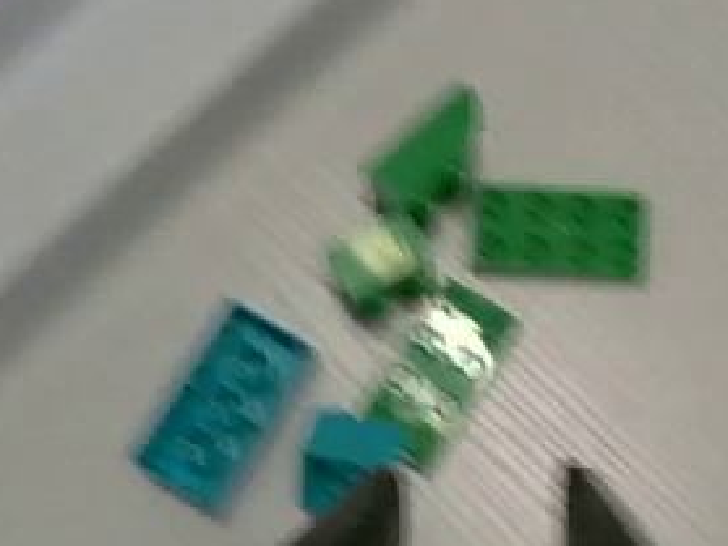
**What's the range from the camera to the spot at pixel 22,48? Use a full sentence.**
The scene depth at the spot at pixel 22,48 is 40.7 cm.

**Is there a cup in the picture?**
No, there is no cup.

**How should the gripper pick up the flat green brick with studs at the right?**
Grip it gently across its two long sides and lift straight up.

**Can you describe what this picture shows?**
A blurry view of several green and teal toy building bricks scattered on a pale surface, with dark gripper tips at the bottom edge.

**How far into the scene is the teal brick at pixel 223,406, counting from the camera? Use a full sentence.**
The teal brick at pixel 223,406 sits 36.6 cm from the camera.

